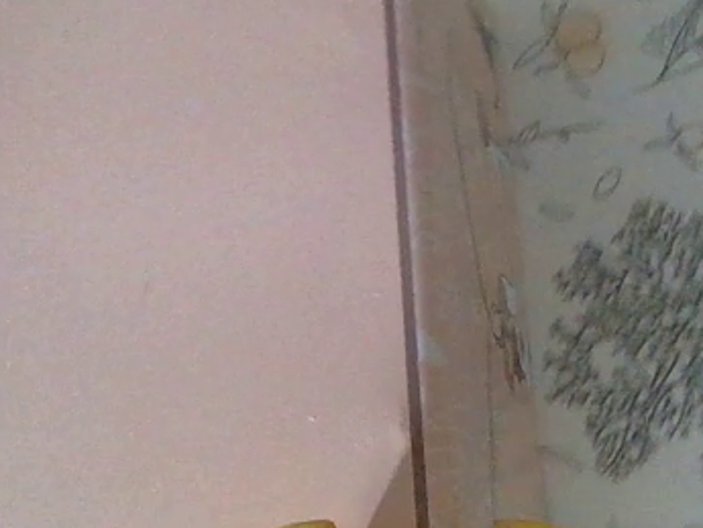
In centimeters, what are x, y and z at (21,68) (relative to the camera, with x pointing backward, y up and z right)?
(-12.5, 3.0, -5.1)

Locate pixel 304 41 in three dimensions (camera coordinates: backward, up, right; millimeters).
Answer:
(-108, 30, -6)

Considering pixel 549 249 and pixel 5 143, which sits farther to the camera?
pixel 549 249

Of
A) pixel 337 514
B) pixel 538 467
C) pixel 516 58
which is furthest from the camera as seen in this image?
pixel 516 58

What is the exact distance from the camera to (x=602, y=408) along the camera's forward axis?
166 mm

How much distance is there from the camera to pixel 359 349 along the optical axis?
9.9 centimetres

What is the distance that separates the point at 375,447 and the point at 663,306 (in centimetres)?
9.4

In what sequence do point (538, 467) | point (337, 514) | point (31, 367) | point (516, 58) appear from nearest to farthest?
1. point (337, 514)
2. point (31, 367)
3. point (538, 467)
4. point (516, 58)

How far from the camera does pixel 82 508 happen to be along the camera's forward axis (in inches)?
4.35

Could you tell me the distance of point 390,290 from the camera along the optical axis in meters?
0.099

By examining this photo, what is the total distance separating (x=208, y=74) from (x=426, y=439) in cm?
5.9

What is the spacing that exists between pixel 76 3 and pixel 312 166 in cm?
4.9

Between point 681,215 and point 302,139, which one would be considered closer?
point 302,139

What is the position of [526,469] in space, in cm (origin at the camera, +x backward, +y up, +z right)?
(-14.7, -3.9, 3.3)

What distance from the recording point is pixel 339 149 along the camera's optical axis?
0.342 feet

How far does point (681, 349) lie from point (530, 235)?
4.0cm

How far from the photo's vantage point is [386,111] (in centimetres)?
10.3

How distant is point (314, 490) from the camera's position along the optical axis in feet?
0.322

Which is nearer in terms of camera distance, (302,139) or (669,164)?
(302,139)

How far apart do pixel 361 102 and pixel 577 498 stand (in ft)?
0.340

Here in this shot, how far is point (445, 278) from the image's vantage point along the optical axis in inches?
4.20

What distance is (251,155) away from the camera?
10.9 centimetres

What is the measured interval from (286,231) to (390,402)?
1.04 inches
